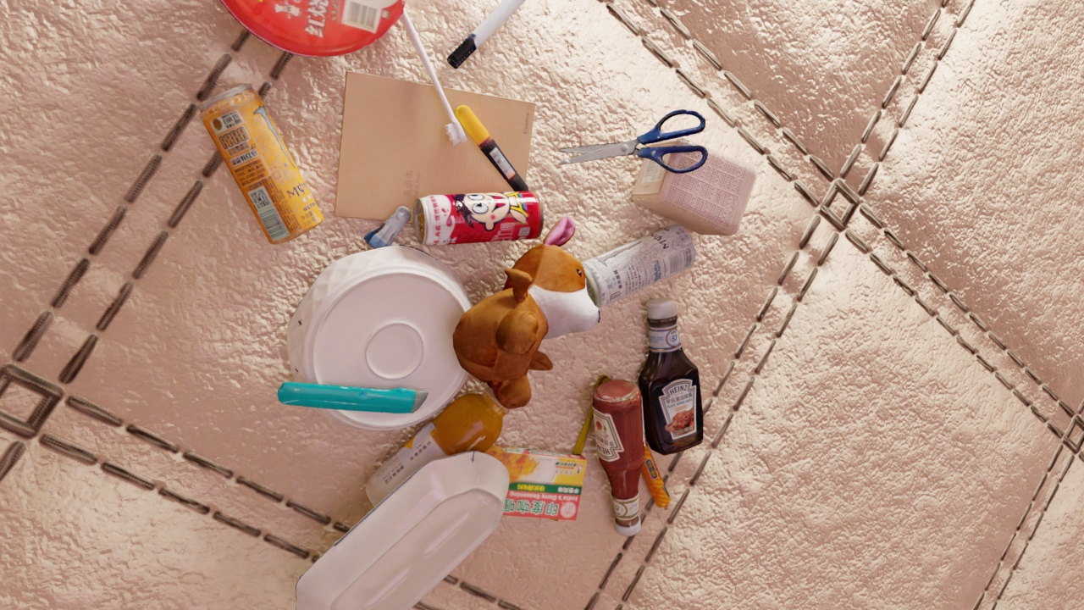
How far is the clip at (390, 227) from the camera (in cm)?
82.2
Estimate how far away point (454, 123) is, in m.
0.80
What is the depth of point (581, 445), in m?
0.95
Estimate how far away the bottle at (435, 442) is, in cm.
84.7
